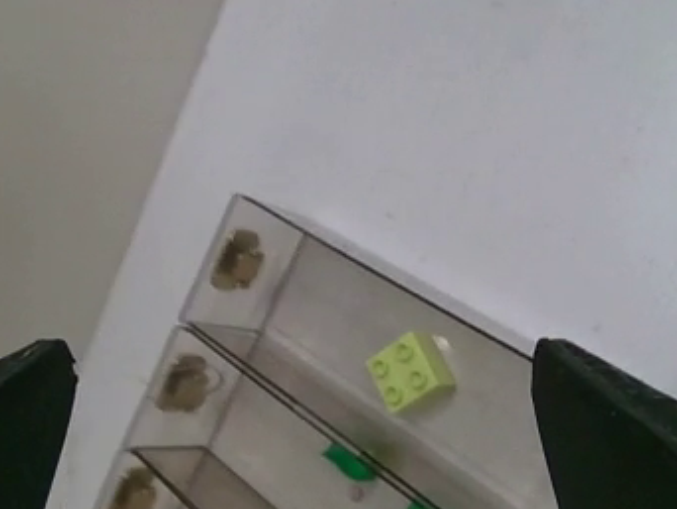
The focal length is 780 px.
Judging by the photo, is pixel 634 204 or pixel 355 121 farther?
pixel 355 121

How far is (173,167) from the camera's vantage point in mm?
545

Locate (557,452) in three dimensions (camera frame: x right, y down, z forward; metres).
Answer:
(0.038, 0.035, 0.136)

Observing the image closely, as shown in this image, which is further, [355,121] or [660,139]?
[355,121]

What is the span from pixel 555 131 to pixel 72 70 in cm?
28.9

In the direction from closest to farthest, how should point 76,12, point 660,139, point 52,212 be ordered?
point 660,139
point 76,12
point 52,212

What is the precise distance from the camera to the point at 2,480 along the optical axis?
11.9 cm

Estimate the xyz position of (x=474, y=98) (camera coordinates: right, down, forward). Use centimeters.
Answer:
(7.3, -8.4, 42.0)

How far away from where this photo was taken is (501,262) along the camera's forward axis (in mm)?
396

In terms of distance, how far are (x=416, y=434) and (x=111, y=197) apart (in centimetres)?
27.0

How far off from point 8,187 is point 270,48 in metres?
0.187

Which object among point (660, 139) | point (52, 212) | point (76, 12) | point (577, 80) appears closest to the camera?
point (660, 139)

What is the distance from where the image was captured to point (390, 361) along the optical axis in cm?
39.8

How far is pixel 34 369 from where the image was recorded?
134 mm

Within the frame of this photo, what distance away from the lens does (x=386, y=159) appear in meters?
0.445

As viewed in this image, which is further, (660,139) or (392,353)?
(392,353)

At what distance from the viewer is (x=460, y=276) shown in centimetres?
40.8

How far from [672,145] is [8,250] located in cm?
38.7

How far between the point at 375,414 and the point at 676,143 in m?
0.203

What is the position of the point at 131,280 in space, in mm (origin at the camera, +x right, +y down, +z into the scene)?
(-148, 19, 551)

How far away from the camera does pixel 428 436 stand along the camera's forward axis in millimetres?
401

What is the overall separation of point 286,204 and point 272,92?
7.8 centimetres

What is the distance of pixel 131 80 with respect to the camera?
509 mm
